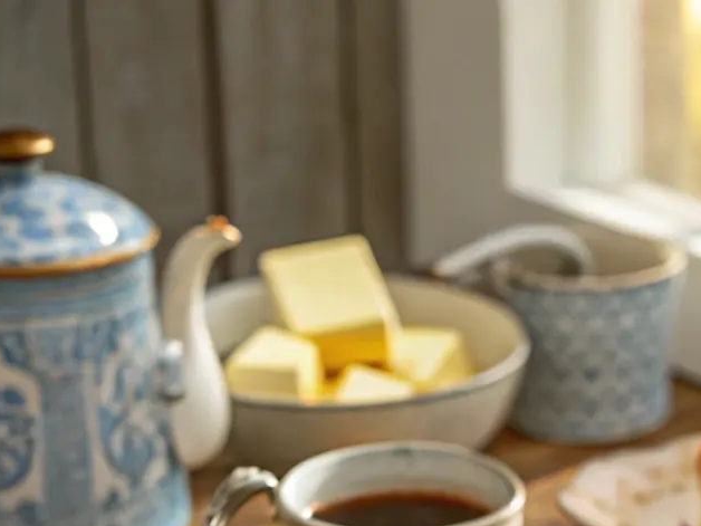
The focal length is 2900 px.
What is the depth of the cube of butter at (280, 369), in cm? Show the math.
Opposite edges: (224, 365), (322, 365)
True size: about 3.8 cm
Apparent size = 322 - 224 = 98 px
Depth = focal length * true size / apparent size = 2900 * 3.8 / 98 = 112.4 cm
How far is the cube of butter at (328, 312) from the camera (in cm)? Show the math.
Opposite edges: (313, 241), (361, 364)
True size: about 5.4 cm
Apparent size = sqrt((361 - 313)^2 + (364 - 241)^2) = 132 px
Depth = focal length * true size / apparent size = 2900 * 5.4 / 132 = 118.6 cm
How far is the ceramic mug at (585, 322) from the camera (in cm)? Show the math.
Opposite edges: (585, 225), (585, 445)
True size: about 9.0 cm
Apparent size = 445 - 225 = 220 px
Depth = focal length * true size / apparent size = 2900 * 9.0 / 220 = 118.6 cm
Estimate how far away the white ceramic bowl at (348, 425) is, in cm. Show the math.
Opposite edges: (231, 397), (527, 358)
True size: about 11.5 cm
Apparent size = sqrt((527 - 231)^2 + (397 - 358)^2) = 299 px
Depth = focal length * true size / apparent size = 2900 * 11.5 / 299 = 111.5 cm
